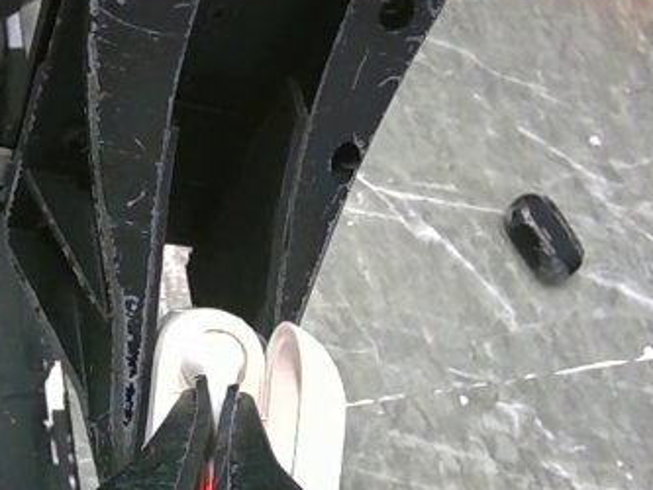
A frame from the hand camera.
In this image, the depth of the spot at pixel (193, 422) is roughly 12.2 cm.
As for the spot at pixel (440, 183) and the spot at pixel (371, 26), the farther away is the spot at pixel (440, 183).
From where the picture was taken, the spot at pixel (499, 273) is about 57.1 cm away.
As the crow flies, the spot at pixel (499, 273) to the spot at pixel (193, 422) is 47.1 cm.
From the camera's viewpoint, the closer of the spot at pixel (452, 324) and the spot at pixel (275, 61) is the spot at pixel (275, 61).
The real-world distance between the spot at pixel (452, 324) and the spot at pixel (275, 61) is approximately 38.9 cm.
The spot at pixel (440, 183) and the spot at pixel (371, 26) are 42.5 cm apart.
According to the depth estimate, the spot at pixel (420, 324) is 53.3 cm from the camera.
